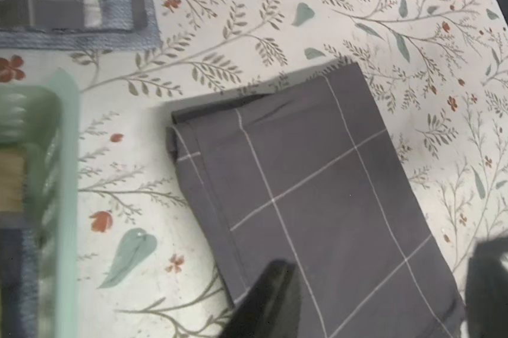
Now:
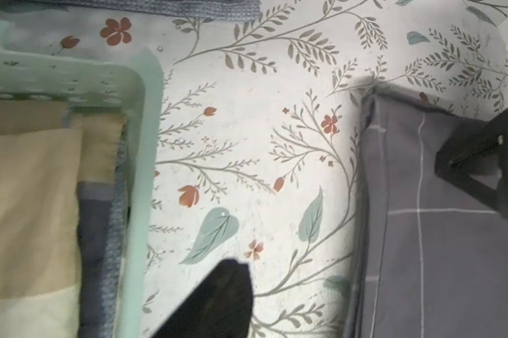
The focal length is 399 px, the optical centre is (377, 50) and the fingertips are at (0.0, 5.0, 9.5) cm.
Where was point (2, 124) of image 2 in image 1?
out of view
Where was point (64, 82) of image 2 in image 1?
out of view
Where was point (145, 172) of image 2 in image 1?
[69, 192]
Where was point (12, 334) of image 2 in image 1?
out of view
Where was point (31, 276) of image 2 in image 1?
out of view
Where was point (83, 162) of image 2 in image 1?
out of view
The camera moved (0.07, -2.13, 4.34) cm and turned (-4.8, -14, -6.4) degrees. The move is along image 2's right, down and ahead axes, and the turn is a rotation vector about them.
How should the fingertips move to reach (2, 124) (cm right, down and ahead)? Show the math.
In image 1: out of view, so can't triangulate
Depth ~ 16.9 cm
Right of the camera = (x - centre x) * depth / focal length = (2 - 377) * 16.9 / 399 = -15.9 cm
Down from the camera = (y - centre y) * depth / focal length = (124 - 50) * 16.9 / 399 = 3.1 cm
From the fingertips = (right, down, depth) - fingertips = (-15.9, 3.1, 16.9) - (0.0, 5.0, 9.5) = (-15.9, -1.9, 7.4) cm
Between the fingers? no
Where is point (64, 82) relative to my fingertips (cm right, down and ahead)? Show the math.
In image 1: out of view, so can't triangulate
Depth ~ 17.7 cm
Right of the camera = (x - centre x) * depth / focal length = (64 - 377) * 17.7 / 399 = -13.9 cm
Down from the camera = (y - centre y) * depth / focal length = (82 - 50) * 17.7 / 399 = 1.4 cm
From the fingertips = (right, down, depth) - fingertips = (-13.9, 1.4, 17.7) - (0.0, 5.0, 9.5) = (-13.9, -3.6, 8.2) cm
Between the fingers? no
